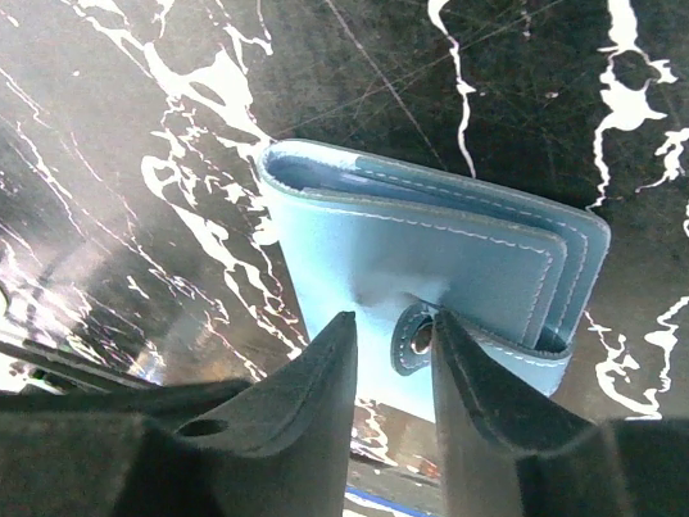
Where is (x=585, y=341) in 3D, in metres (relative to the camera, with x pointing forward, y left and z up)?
(0.147, -0.066, -0.023)

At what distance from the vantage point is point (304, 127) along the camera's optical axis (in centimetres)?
13.0

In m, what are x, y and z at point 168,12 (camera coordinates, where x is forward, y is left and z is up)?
(0.121, 0.037, 0.053)

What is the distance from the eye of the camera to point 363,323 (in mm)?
157

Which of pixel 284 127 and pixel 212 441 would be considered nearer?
pixel 212 441

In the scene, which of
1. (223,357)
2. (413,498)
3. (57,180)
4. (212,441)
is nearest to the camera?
(212,441)

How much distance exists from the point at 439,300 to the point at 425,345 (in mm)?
19

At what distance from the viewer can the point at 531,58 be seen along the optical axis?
0.09 metres

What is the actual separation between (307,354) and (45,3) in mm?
105

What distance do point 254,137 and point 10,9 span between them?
0.224 ft

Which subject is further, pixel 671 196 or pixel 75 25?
pixel 75 25

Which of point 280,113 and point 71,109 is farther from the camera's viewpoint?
point 71,109

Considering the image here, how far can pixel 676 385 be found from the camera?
0.14 m

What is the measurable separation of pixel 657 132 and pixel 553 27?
0.087 ft

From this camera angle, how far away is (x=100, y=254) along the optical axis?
0.814 feet

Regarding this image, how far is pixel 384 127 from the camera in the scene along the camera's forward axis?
0.12m

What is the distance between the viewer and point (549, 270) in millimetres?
113

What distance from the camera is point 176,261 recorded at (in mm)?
219

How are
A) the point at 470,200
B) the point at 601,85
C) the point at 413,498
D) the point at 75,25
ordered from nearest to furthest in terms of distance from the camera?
1. the point at 601,85
2. the point at 470,200
3. the point at 75,25
4. the point at 413,498

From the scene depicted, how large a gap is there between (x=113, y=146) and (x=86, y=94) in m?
0.02

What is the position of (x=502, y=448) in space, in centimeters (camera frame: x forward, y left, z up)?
(5.8, -1.7, -2.0)

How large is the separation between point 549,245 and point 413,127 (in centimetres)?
3.7

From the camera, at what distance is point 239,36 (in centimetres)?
11.8
